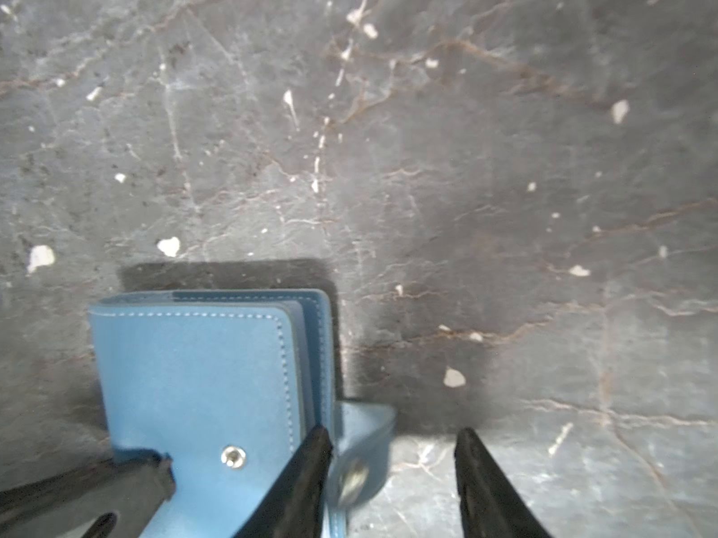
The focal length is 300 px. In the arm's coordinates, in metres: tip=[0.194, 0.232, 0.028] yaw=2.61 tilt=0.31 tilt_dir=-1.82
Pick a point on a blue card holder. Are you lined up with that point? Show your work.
Blue card holder: at (216, 365)
Going straight down, the gripper lands at: (395, 402)
Error right in the image ≈ -0.057 m
Error up in the image ≈ 0.021 m
Image right, in the arm's axes = (cos(yaw), sin(yaw)) = (cos(2.61), sin(2.61)) = (-0.862, 0.507)
Image up, in the arm's axes = (-sin(yaw), cos(yaw)) = (-0.507, -0.862)
Move = error right × image right + error up × image up = -0.057 × (-0.862, 0.507) + 0.021 × (-0.507, -0.862) = (0.038, -0.047) m
Target = tip + move = (0.194, 0.232) + (0.038, -0.047) = (0.232, 0.185) m
Distance to move = √(0.038² + (-0.047)²) = 0.060 m
Lined up (within 0.02 m)? 0.060 ≥ 0.02, so no
